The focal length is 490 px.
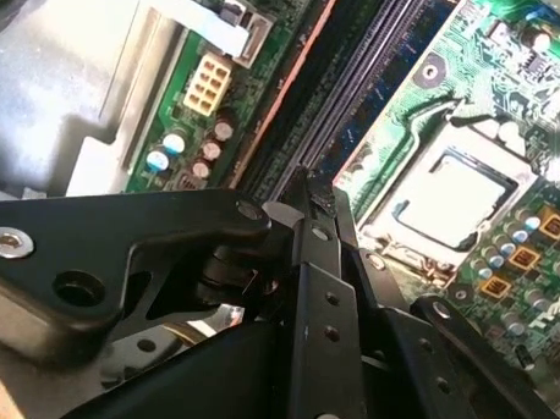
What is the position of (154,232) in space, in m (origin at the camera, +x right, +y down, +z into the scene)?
(-0.023, 0.004, 0.090)

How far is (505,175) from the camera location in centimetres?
18.8

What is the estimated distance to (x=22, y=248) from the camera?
2.84 inches

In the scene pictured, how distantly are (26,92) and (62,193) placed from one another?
4.5 centimetres

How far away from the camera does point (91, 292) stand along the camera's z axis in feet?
0.24

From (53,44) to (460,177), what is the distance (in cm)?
16.5

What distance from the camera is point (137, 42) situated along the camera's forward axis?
0.612 ft

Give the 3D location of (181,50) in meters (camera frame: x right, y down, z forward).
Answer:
(-0.035, -0.056, 0.175)

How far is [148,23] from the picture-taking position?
0.18 m

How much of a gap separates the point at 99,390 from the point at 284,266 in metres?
0.05

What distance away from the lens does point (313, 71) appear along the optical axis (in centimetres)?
16.9

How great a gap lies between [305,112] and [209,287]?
89 mm

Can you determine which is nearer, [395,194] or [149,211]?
[149,211]

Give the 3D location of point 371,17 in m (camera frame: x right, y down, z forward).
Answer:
(0.030, -0.064, 0.161)

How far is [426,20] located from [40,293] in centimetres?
14.5

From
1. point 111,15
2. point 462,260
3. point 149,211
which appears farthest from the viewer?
point 462,260

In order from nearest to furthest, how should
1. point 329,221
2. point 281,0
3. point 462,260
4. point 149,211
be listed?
point 149,211 < point 329,221 < point 281,0 < point 462,260

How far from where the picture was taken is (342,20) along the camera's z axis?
161 mm

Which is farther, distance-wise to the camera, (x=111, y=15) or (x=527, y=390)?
(x=111, y=15)

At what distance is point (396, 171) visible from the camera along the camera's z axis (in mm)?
190

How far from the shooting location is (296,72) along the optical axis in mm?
161

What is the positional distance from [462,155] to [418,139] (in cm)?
1.8

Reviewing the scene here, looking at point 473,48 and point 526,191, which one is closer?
point 473,48
